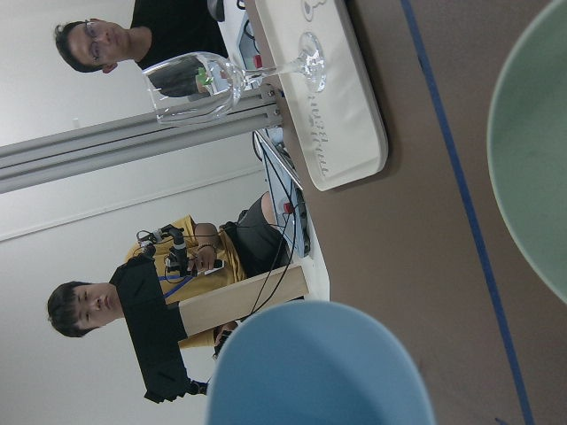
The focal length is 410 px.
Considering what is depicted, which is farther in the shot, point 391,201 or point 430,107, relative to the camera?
point 391,201

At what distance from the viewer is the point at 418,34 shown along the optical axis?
308mm

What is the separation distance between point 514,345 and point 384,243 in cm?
17.9

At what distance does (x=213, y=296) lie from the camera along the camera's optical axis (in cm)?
124.9

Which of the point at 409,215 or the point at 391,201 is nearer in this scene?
the point at 409,215

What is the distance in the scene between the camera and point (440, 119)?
0.313 metres

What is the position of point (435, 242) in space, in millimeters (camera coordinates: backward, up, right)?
(-370, -25, 136)

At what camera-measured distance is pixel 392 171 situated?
404 mm

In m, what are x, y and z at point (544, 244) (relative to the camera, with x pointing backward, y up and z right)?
(-0.195, -0.014, 0.124)

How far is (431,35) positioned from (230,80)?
228mm

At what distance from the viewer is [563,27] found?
0.512 feet

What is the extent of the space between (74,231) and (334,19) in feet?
7.546

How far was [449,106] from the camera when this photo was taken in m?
0.301

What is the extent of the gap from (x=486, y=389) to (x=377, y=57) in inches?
12.11

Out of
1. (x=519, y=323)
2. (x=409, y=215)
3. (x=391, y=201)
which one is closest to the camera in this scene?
(x=519, y=323)

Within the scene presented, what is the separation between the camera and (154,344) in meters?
1.192

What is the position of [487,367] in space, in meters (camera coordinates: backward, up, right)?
(-0.349, -0.130, 0.173)

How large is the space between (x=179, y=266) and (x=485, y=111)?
120.9 cm

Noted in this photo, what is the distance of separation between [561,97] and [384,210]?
0.265 meters

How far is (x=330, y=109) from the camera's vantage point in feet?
1.621

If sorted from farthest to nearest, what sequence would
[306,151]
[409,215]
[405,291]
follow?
[306,151], [405,291], [409,215]

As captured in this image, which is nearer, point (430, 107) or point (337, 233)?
point (430, 107)

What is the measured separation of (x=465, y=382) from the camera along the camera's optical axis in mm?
389
